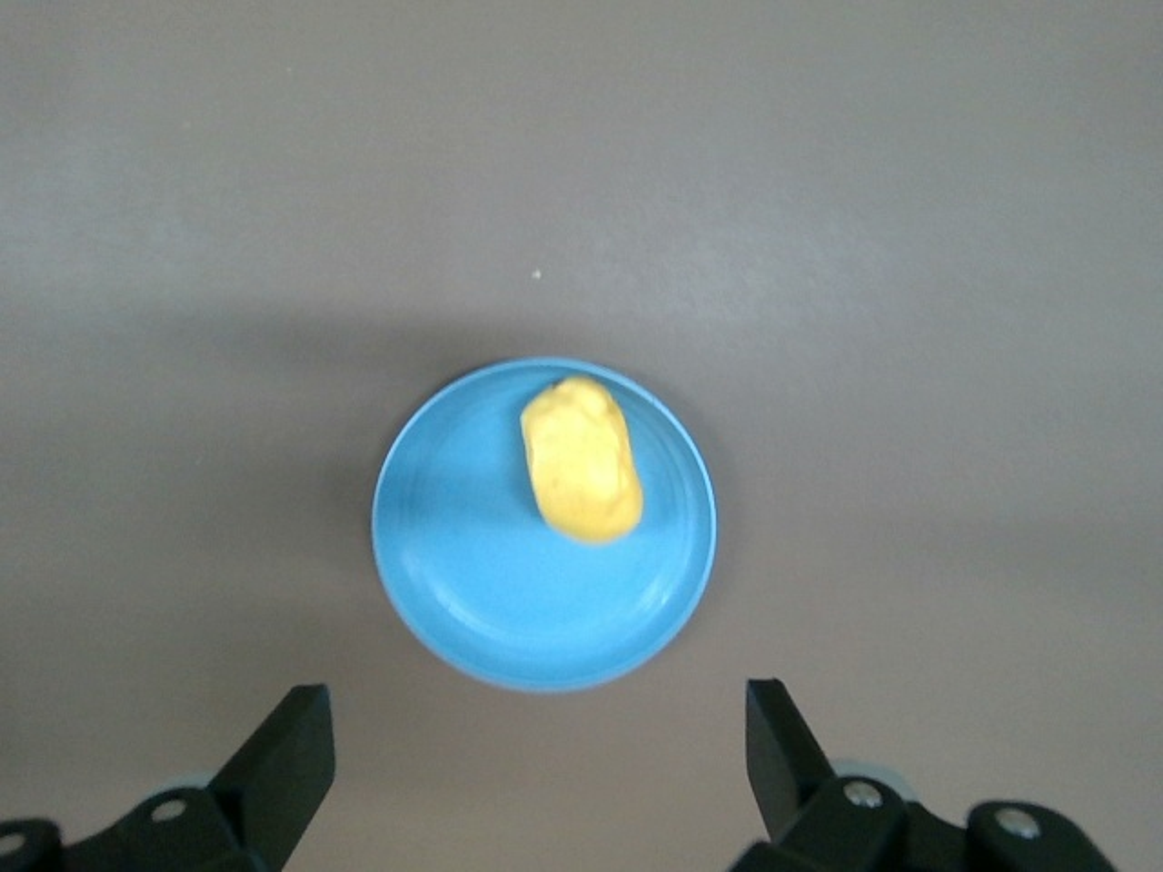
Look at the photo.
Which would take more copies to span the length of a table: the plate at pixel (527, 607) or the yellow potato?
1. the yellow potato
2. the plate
1
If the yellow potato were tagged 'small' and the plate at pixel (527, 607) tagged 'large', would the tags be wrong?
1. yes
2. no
2
